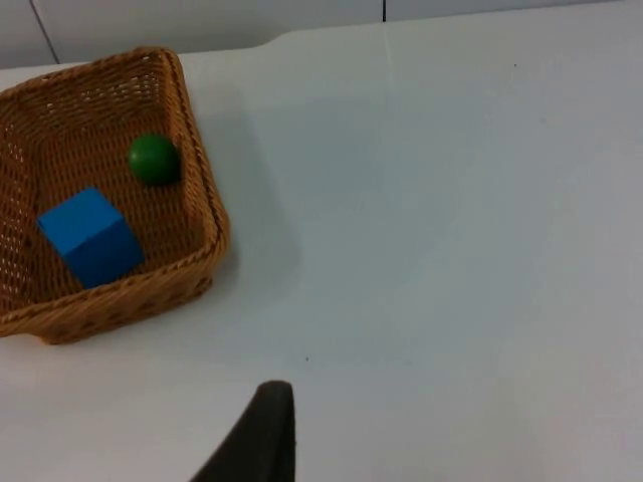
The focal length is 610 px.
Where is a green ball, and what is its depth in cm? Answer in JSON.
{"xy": [155, 163], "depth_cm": 52.7}
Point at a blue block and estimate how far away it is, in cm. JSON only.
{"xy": [87, 231], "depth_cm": 44.4}
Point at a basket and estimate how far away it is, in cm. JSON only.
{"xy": [70, 123], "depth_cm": 60.4}
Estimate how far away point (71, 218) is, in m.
0.454
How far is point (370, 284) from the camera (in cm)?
47.4
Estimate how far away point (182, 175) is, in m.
0.539
